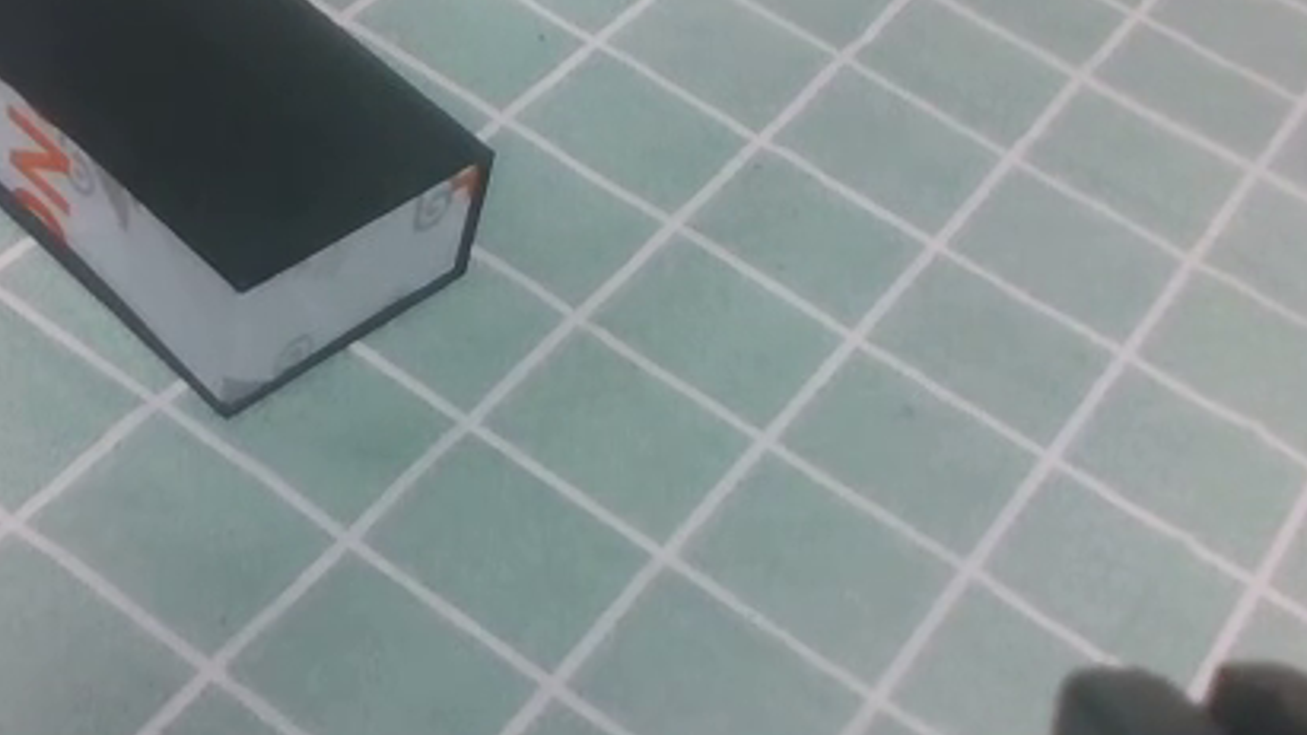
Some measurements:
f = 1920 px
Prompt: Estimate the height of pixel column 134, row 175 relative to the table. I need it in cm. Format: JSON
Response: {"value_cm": 3.5}

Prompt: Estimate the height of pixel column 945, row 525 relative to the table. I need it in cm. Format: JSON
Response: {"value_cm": 0.0}

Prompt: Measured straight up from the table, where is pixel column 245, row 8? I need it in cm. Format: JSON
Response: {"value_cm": 3.5}

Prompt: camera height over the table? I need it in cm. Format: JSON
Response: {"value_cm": 29.5}

